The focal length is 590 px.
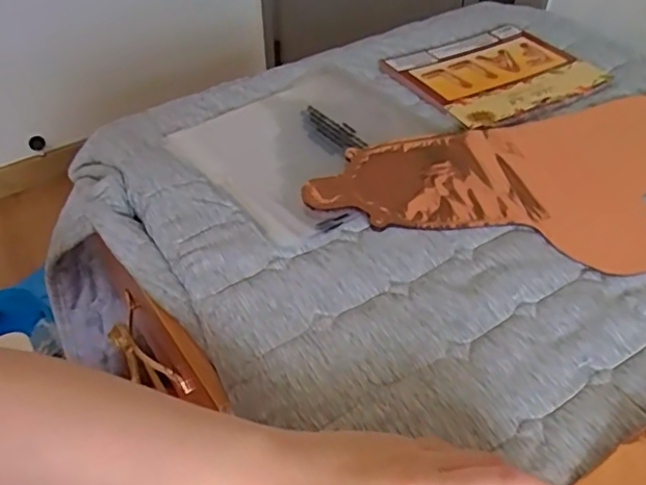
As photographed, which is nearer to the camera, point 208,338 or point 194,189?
point 208,338

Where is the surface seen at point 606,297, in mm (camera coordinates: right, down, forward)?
(204, 39, 422)

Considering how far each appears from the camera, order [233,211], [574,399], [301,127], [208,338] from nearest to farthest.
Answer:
[574,399], [208,338], [233,211], [301,127]

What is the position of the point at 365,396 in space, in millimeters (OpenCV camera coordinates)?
(27, 96, 369)

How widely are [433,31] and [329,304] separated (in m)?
0.445

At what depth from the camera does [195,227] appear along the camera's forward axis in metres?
0.476

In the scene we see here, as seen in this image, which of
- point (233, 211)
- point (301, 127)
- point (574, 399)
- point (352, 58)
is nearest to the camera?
point (574, 399)

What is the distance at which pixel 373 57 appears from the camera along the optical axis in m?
0.682

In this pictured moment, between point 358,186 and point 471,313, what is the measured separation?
154 mm

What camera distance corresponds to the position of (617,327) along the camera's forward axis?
15.85 inches

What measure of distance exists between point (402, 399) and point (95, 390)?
0.182 meters

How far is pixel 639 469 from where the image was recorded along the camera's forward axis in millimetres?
321

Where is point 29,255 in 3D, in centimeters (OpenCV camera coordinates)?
(-81.7, 3.6, 163.4)

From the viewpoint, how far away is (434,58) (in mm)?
671

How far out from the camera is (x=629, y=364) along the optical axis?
0.382 metres

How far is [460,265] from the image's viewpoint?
0.446 m

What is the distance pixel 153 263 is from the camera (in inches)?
18.52

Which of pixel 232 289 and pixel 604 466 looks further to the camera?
pixel 232 289

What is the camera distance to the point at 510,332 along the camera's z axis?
40.0 centimetres

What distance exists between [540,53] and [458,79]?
11.8cm

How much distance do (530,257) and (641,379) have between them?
0.116m

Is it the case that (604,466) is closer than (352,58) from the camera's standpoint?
Yes

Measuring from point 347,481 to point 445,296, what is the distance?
0.171 metres
